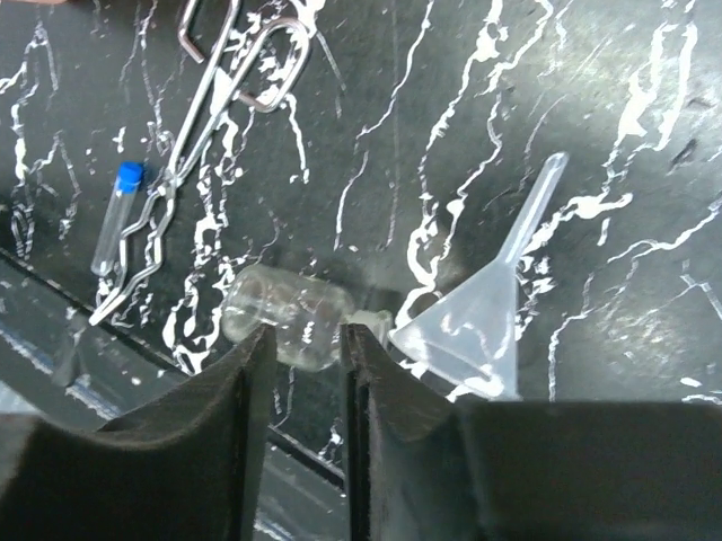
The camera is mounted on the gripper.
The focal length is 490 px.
pixel of the black marbled table:
(644, 169)
